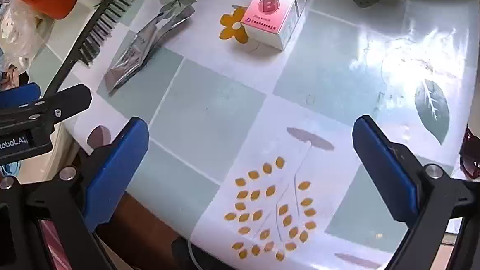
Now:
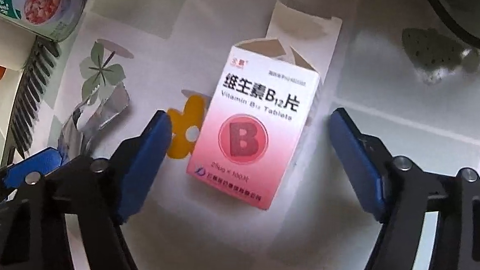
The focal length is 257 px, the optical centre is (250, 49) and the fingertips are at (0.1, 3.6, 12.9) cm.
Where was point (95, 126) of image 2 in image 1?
[168, 27]
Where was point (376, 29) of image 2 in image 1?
out of view
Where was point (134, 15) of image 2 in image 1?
out of view
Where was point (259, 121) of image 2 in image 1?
out of view
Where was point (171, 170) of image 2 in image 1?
[222, 45]
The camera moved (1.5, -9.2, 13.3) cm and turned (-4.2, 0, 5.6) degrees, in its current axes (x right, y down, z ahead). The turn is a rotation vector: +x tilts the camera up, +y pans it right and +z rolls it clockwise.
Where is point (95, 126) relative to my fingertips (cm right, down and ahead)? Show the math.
Match in image 1: (168, 27)
Lens distortion: too large to triangulate
Depth ≈ 14.5 cm
Right of the camera ≈ -10.5 cm
Down from the camera ≈ 5.2 cm
Offset = (right, down, depth) − fingertips = (-10.5, 5.2, 14.5) − (0.1, 3.6, 12.9) = (-10.6, 1.6, 1.6) cm
If I closed now, would that point be between the fingertips? no
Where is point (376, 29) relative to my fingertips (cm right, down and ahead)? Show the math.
Match in image 1: out of view, so can't triangulate
Depth ≈ 12.7 cm
Right of the camera ≈ 6.8 cm
Down from the camera ≈ -1.1 cm
Offset = (right, down, depth) − fingertips = (6.8, -1.1, 12.7) − (0.1, 3.6, 12.9) = (6.7, -4.7, -0.2) cm
If I closed now, would that point be between the fingertips? no
